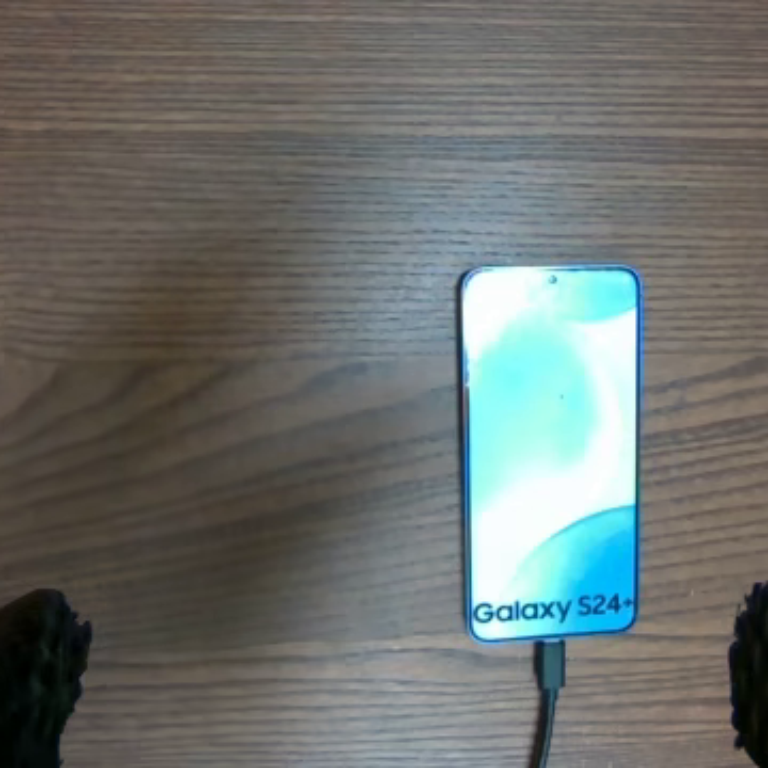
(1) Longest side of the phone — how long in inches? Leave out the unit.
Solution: 6.2
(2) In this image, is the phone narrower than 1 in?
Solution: nope
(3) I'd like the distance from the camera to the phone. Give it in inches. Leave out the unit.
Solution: 11.2
